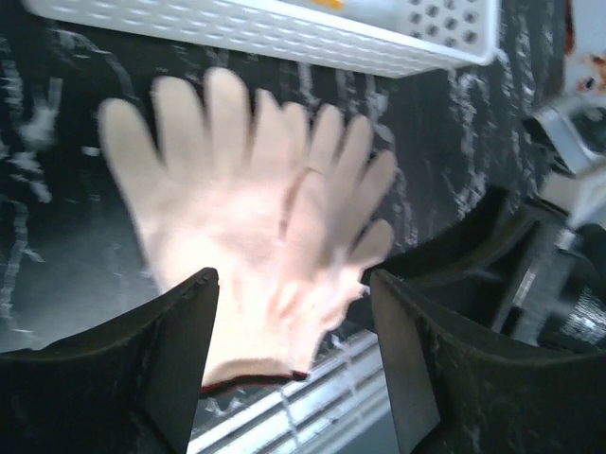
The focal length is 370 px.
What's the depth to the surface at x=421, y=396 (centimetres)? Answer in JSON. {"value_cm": 8.9}
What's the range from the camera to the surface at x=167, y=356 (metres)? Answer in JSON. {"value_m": 0.093}
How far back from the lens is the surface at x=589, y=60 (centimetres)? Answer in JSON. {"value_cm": 55.9}
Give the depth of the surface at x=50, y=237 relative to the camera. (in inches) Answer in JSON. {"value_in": 7.7}
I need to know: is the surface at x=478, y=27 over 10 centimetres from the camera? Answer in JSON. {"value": true}
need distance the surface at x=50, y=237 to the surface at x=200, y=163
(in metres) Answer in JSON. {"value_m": 0.093}
